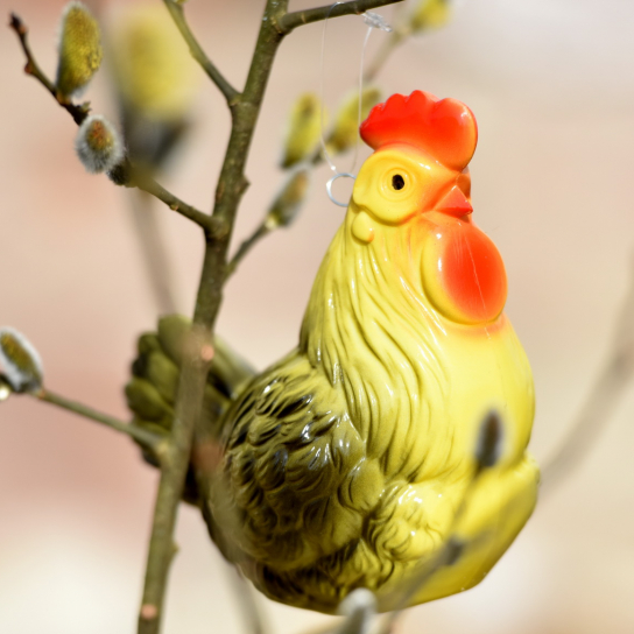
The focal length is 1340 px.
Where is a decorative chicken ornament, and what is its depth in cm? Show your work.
Pixel: (372, 392)
Edge pixels: (305, 605), (459, 105)
Size in pixels = √((459 − 305)² + (605 − 105)²) = 523 px
Physical size ≈ 8.0 cm
Distance from the camera = focal length × physical size ÷ size in pixels = 1340 × 8.0 ÷ 523 = 20.5 cm
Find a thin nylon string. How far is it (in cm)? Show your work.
Pixel: (371, 23)
Edge pixels: (333, 203), (364, 14)
Size in pixels = √((364 − 333)² + (203 − 14)²) = 192 px
Physical size ≈ 2.9 cm
Distance from the camera = focal length × physical size ÷ size in pixels = 1340 × 2.9 ÷ 192 = 20.2 cm
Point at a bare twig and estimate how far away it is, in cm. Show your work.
Pixel: (126, 166)
Edge pixels: (9, 23), (208, 233)
Size in pixels = √((208 − 9)² + (233 − 23)²) = 289 px
Physical size ≈ 3.9 cm
Distance from the camera = focal length × physical size ÷ size in pixels = 1340 × 3.9 ÷ 289 = 18.1 cm
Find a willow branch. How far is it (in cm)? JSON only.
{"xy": [411, 587], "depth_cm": 17.0}
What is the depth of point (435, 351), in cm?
20.0
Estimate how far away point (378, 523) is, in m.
0.204
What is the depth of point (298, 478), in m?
0.206
